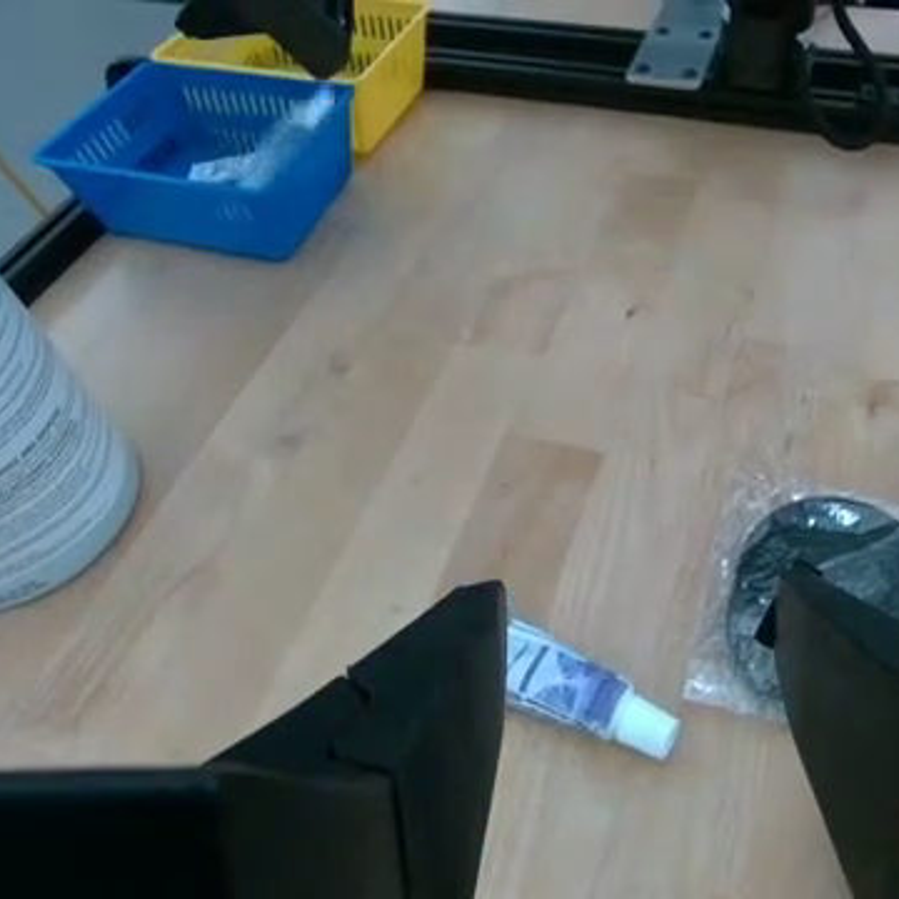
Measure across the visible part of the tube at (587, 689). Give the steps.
True span ≈ 2.4 cm
Opposite edges: (569, 727), (600, 665)
Span in the image = √((600 − 569)² + (727 − 665)²) = 69 px
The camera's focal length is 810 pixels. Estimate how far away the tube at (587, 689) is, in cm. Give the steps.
Distance = focal length × true span ÷ span in the image = 810 × 2.4 ÷ 69 = 28.2 cm
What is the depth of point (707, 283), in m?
0.45
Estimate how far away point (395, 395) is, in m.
0.41
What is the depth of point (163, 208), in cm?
46.3
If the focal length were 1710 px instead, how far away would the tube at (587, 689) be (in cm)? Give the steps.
Distance = focal length × true span ÷ span in the image = 1710 × 2.4 ÷ 69 = 59.5 cm
